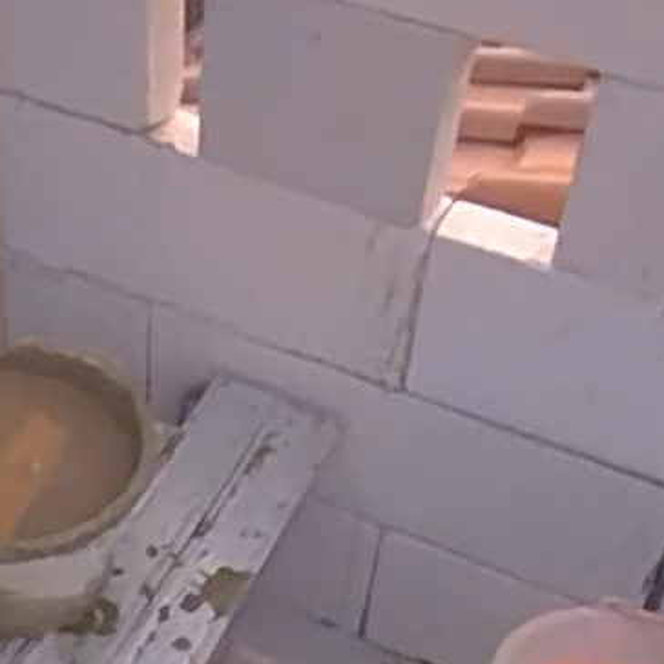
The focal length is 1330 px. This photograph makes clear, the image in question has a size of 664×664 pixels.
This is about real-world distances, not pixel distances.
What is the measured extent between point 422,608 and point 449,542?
10.9 cm

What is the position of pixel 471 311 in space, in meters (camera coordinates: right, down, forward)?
(0.133, -0.020, 1.289)

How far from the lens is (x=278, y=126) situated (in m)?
1.28

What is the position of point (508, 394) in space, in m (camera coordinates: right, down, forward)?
(0.172, 0.062, 1.318)

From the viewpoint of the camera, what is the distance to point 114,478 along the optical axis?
1.11 meters

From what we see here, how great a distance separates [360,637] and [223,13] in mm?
749

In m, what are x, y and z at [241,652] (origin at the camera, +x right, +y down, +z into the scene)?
(-0.083, 0.292, 1.207)

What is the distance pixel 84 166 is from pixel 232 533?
41.2 cm

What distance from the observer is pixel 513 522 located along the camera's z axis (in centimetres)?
139.4

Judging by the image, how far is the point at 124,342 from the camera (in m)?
1.46

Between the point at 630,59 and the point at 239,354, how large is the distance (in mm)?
525

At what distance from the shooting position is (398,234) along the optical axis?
1274 mm

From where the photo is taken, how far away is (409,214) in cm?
125.3

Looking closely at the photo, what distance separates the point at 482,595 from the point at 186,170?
1.835 feet

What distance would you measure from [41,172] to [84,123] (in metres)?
0.09

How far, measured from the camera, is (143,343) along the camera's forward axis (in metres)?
1.44

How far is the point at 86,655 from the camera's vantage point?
1.14 metres

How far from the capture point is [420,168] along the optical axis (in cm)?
122.5
